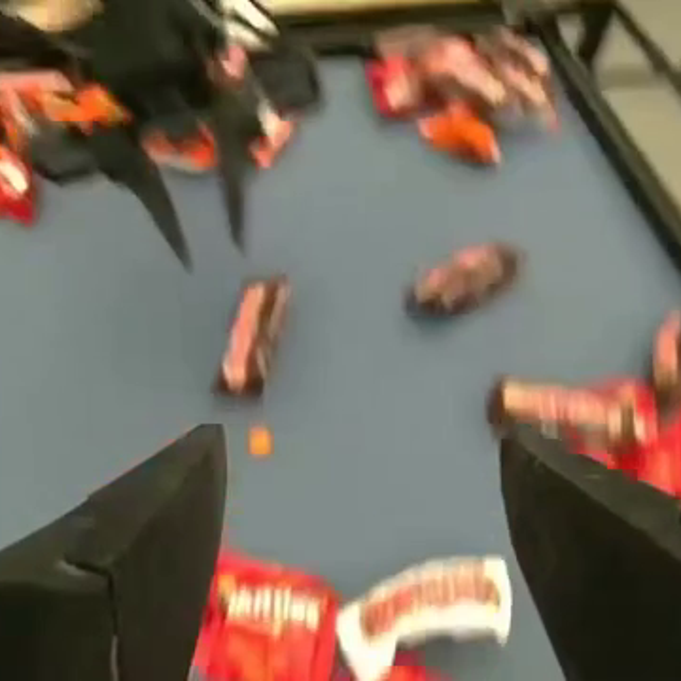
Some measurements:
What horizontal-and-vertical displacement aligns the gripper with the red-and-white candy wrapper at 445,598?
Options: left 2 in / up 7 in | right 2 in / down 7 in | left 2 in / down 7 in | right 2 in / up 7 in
right 2 in / down 7 in
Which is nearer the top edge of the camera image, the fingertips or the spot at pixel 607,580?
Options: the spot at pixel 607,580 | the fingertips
the fingertips
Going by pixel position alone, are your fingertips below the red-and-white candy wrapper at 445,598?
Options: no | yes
no
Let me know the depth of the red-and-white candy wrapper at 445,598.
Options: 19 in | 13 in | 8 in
13 in
